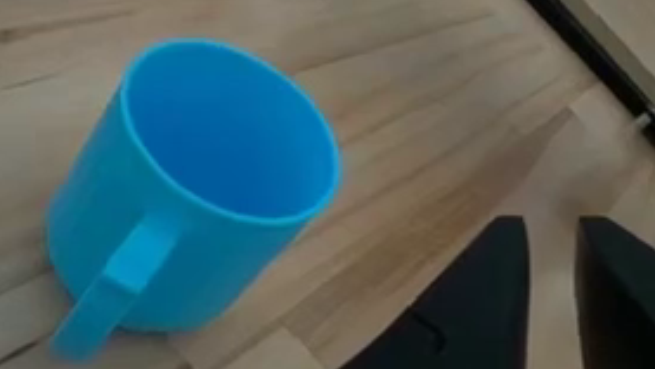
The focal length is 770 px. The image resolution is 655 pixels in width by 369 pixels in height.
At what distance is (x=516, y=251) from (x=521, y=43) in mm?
663

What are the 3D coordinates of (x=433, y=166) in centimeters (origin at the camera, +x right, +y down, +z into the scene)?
(7.1, -1.2, 50.8)

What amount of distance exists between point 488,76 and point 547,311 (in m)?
0.232

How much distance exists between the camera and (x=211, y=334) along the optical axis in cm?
34.3

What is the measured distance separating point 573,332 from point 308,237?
191 millimetres

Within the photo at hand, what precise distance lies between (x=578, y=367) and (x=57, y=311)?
0.292m

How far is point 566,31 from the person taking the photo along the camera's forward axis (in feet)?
2.595

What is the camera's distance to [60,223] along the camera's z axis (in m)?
0.310

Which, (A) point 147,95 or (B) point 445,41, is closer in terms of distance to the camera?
(A) point 147,95

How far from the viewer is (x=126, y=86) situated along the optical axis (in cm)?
27.2

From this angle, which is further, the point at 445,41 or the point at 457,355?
the point at 445,41

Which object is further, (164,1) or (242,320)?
(164,1)

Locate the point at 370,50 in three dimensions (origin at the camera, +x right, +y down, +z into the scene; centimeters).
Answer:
(3.2, -9.6, 55.3)

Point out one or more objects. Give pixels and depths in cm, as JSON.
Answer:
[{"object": "mug", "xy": [190, 214], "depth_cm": 25.9}]

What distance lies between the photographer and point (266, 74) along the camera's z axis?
0.320 meters

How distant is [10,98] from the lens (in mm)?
364

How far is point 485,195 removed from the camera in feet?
1.708

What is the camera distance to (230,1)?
495 millimetres
